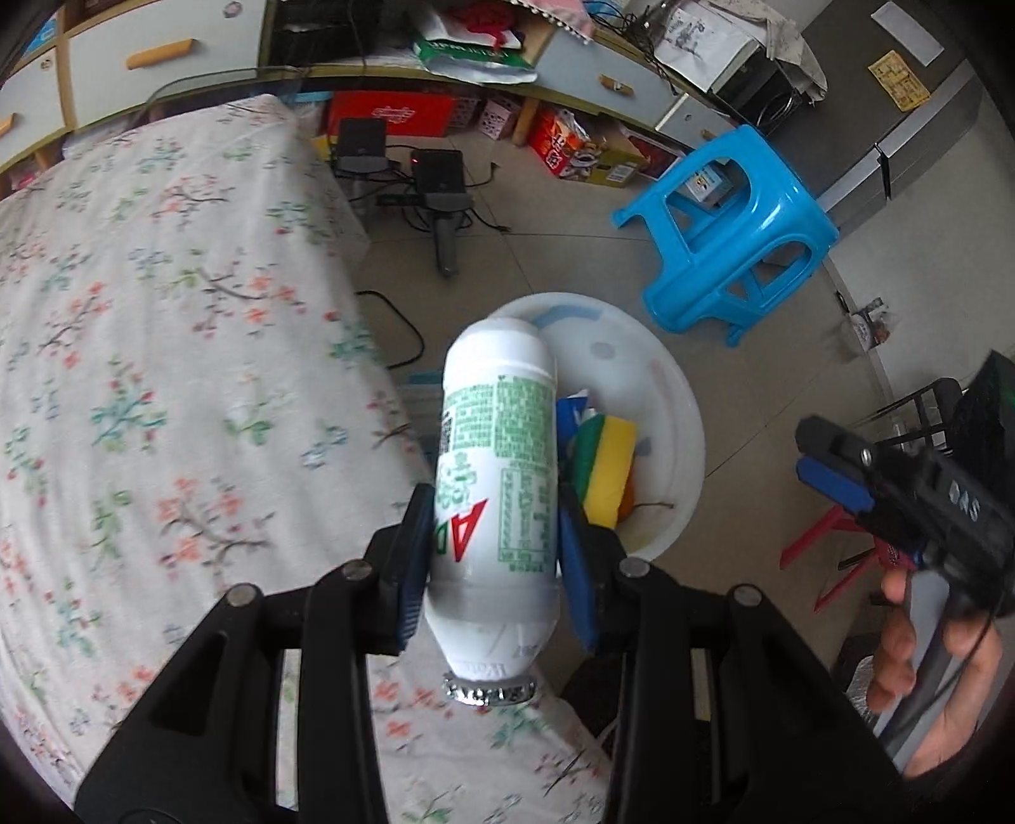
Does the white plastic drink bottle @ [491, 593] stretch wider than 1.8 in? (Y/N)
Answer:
N
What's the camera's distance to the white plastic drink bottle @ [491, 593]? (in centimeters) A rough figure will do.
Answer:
9
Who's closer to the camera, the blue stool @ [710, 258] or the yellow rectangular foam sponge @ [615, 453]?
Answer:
yellow rectangular foam sponge
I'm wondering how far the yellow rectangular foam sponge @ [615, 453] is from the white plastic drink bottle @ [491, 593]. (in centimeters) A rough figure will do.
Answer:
18
